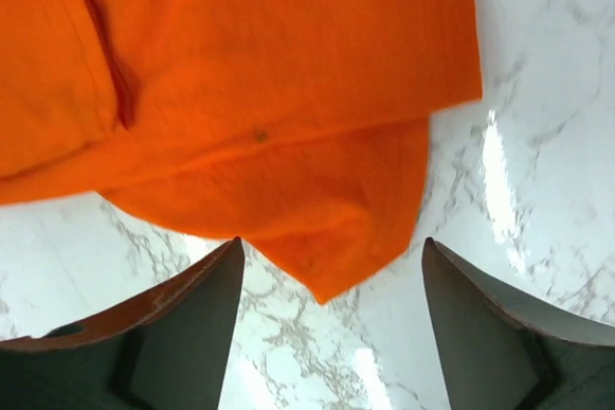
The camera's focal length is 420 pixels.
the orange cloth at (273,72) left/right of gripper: left
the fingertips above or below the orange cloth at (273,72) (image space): below
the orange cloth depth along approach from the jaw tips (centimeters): 9.5
